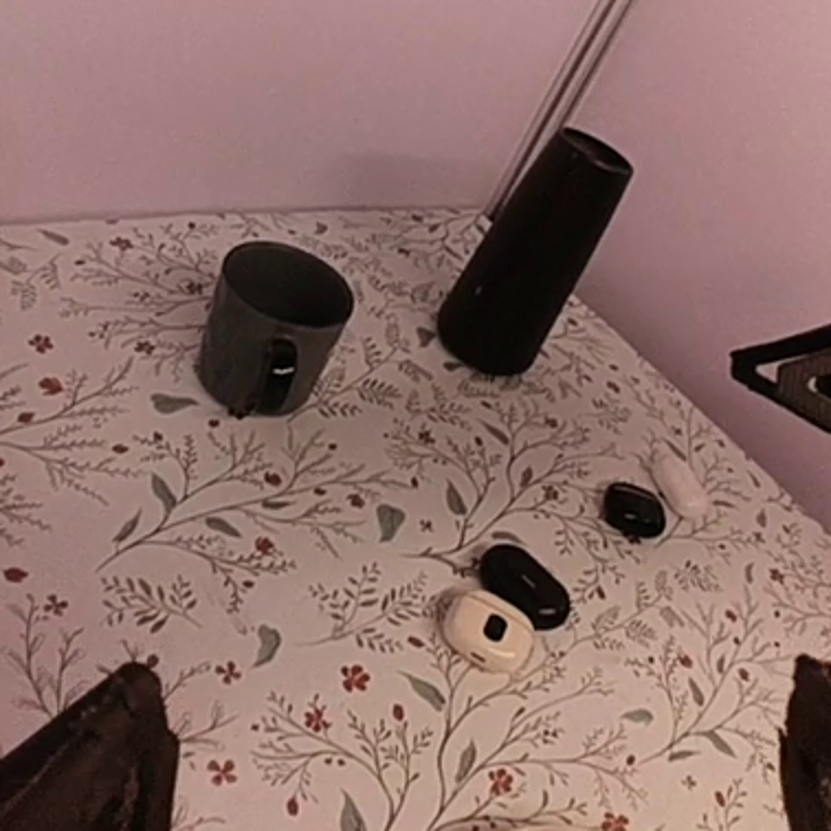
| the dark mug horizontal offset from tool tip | left by 12.6 centimeters |
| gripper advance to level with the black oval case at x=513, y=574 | 28.0 centimeters |
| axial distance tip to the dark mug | 31.9 centimeters |
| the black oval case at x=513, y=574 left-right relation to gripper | right |
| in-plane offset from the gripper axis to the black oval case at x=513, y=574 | right by 2.2 centimeters, then down by 24.2 centimeters |
